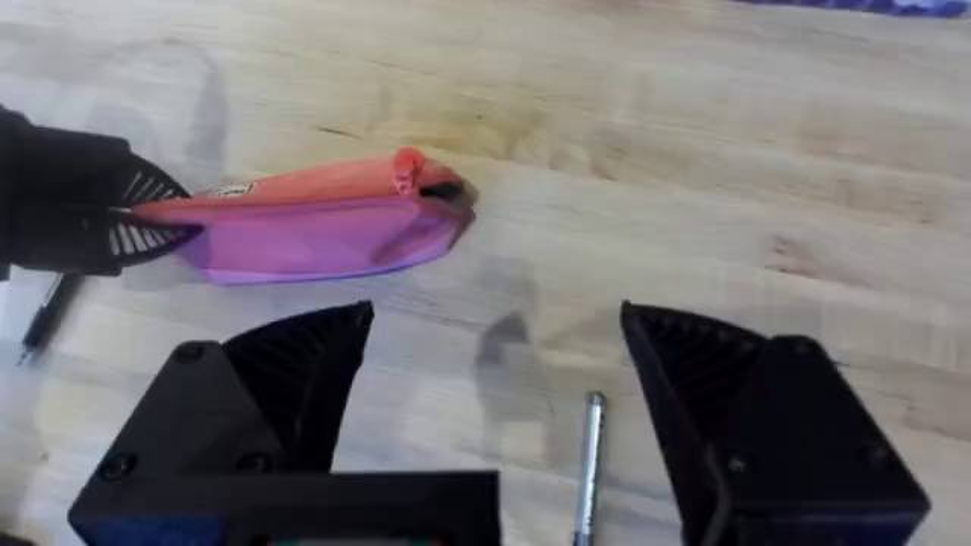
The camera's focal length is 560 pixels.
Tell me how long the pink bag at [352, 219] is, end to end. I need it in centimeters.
22 centimeters.
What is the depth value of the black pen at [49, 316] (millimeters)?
465 millimeters.
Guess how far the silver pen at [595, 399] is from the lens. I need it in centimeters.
40 centimeters.
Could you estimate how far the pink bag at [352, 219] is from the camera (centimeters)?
37 centimeters.
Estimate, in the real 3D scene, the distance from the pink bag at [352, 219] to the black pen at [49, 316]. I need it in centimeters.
30 centimeters.
